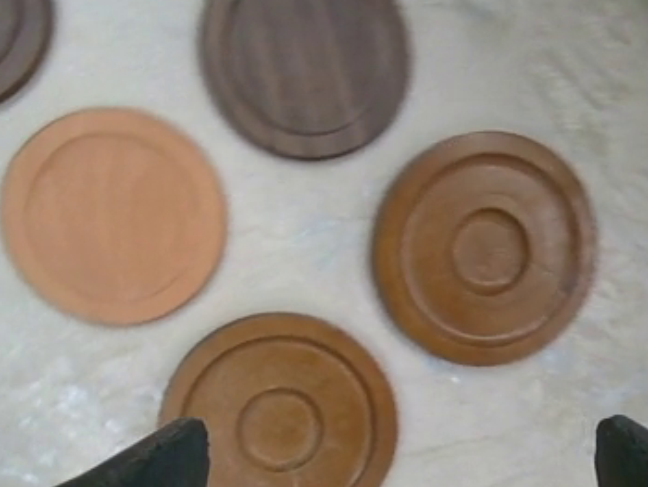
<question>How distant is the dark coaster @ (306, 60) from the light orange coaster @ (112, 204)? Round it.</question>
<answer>0.10 m</answer>
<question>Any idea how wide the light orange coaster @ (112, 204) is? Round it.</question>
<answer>0.09 m</answer>
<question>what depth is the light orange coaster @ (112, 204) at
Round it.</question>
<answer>0.30 m</answer>
